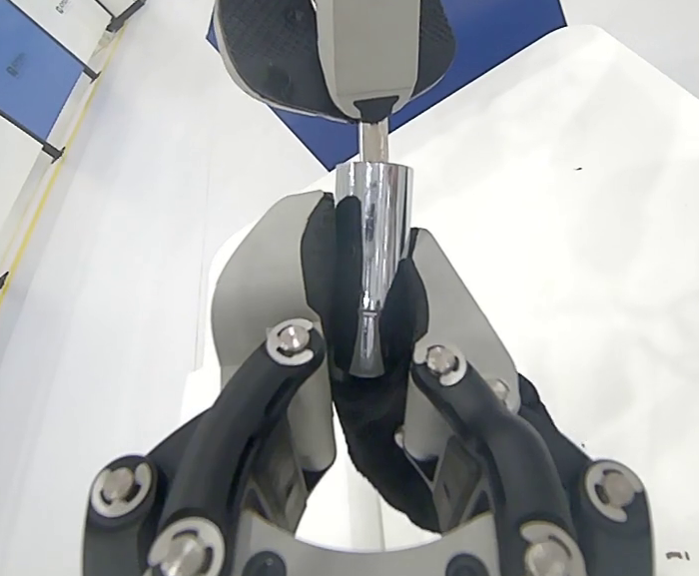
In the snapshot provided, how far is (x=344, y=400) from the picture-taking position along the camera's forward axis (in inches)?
4.45

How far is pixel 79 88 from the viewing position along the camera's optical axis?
459.2 centimetres

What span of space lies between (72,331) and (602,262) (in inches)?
94.12

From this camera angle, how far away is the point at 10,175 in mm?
3521

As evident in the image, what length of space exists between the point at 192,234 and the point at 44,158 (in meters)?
2.679

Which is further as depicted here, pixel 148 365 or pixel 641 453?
pixel 148 365

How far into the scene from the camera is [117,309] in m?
2.111

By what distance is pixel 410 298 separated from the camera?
0.348 ft

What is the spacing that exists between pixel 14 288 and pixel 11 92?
1971mm

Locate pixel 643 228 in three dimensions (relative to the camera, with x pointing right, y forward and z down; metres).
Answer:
(0.240, 0.373, -0.048)

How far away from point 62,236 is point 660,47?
10.461 ft

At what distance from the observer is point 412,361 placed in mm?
89

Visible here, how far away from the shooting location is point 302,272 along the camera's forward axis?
0.099 meters

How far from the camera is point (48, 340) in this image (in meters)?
2.339

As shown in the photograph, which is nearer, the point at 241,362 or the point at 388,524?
the point at 241,362

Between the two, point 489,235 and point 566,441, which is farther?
point 489,235

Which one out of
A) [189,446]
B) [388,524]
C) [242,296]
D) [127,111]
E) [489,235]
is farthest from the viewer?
[127,111]

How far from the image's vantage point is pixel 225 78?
2806 mm

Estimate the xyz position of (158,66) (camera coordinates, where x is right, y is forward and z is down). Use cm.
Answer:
(-156.8, 377.1, -180.4)

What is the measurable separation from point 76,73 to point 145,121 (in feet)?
6.928

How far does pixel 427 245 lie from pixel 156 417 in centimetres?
167.9

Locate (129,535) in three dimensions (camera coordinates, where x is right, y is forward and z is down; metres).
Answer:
(-0.030, 0.068, 0.034)

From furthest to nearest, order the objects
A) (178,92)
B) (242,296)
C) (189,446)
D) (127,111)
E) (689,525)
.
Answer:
1. (127,111)
2. (178,92)
3. (689,525)
4. (242,296)
5. (189,446)
